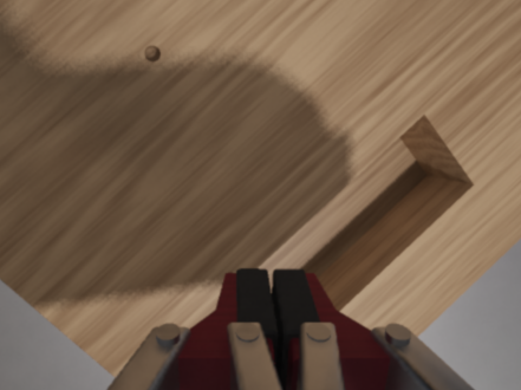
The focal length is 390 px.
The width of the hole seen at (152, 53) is 0.2 inches.
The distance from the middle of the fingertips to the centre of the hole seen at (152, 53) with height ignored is 2.8 inches.
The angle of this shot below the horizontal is 72 degrees.
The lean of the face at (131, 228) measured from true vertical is 90 degrees.
